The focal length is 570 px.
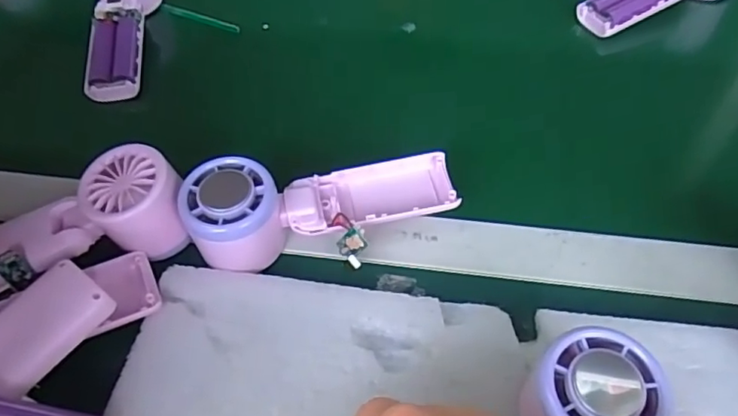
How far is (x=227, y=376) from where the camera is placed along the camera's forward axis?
1.014ft

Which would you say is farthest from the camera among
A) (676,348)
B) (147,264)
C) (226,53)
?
(226,53)

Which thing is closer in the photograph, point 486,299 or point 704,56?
point 486,299

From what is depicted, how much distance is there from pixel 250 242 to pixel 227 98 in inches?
13.84

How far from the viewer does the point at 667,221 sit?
0.789m

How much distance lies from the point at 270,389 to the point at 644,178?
0.637 m

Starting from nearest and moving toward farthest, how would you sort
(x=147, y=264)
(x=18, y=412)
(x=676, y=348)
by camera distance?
(x=18, y=412) < (x=676, y=348) < (x=147, y=264)

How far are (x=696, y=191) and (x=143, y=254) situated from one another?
2.424 ft

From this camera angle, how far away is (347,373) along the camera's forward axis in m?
0.310

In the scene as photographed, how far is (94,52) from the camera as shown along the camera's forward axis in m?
0.469

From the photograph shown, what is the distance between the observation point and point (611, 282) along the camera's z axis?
35.2cm

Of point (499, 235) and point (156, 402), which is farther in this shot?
point (499, 235)

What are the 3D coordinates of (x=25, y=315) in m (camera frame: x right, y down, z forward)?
(-0.175, 0.055, 0.291)

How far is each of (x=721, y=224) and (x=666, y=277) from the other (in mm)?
505

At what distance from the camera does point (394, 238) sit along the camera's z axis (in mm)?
372

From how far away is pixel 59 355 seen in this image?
28.9cm

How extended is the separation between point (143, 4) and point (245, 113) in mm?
177

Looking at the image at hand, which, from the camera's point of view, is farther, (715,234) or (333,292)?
(715,234)

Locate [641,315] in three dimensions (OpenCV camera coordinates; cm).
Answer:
(15.6, 6.2, 32.7)

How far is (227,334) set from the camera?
32.2cm

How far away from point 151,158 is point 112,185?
2.7 centimetres

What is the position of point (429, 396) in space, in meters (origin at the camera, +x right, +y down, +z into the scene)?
(0.032, 0.100, 0.303)

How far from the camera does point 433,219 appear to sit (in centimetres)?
37.9
